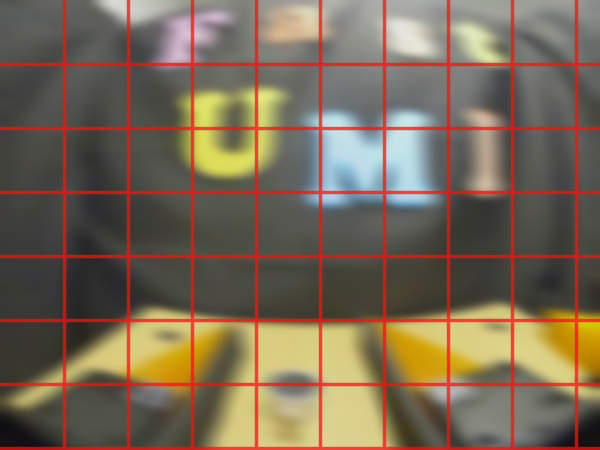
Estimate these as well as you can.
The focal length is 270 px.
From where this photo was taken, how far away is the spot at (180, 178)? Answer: 0.575 metres
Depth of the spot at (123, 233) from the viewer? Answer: 0.591 metres
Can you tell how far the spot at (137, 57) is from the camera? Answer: 0.544 metres
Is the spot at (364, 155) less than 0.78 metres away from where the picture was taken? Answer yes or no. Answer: Yes
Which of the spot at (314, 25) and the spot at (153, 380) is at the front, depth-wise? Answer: The spot at (153, 380)
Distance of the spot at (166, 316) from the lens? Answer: 0.502 metres
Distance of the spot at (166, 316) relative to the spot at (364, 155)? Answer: 0.583 metres
